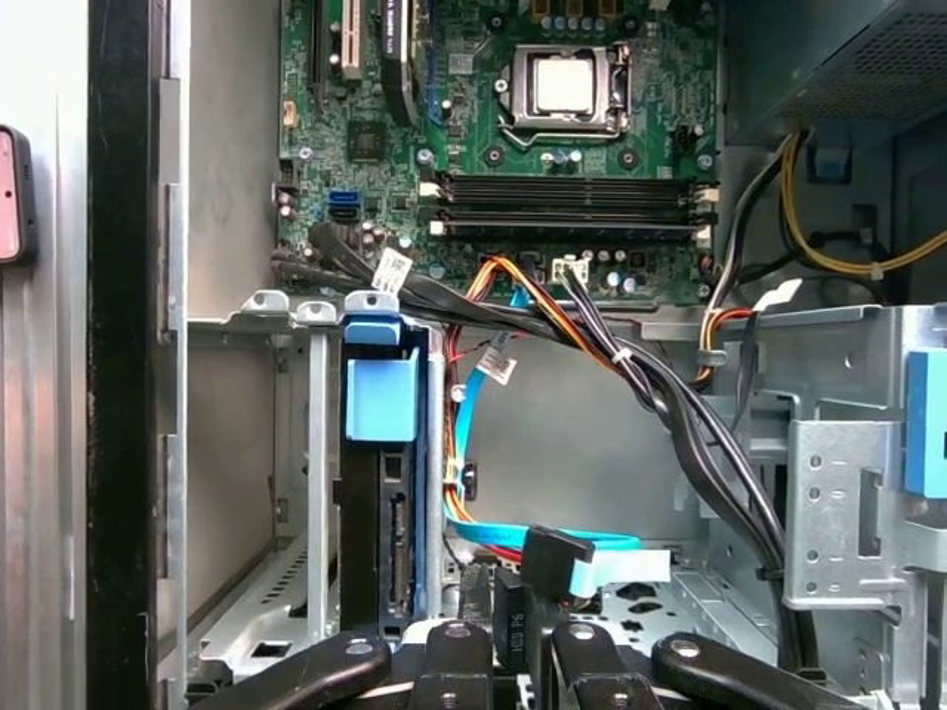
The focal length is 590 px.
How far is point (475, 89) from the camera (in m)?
0.33
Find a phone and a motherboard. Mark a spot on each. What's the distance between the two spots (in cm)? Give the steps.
Phone: at (18, 200), depth ≈ 32.9 cm
Motherboard: at (537, 132), depth ≈ 32.5 cm
Difference across the image ≈ 29.7 cm
Depth difference = 32.9 - 32.5 = 0.4 cm
Distance = √(difference across the image² + depth difference²) = √(29.7² + 0.4²) = 29.7 cm
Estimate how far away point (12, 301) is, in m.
0.34
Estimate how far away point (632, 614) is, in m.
0.27
